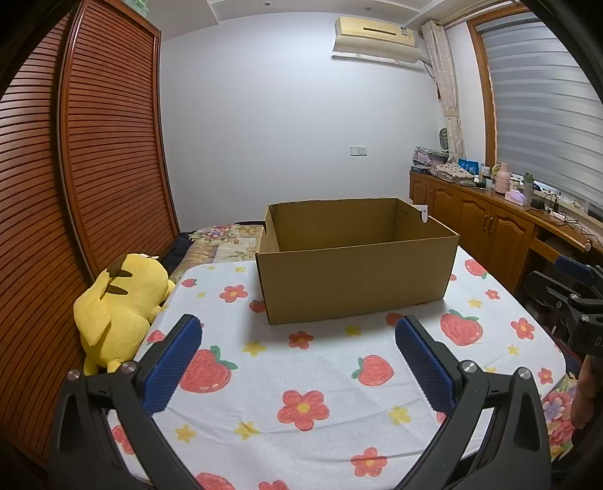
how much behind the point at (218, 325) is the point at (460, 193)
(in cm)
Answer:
110.0 cm
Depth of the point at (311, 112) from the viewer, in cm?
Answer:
186.1 cm
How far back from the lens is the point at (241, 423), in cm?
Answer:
19.2 cm
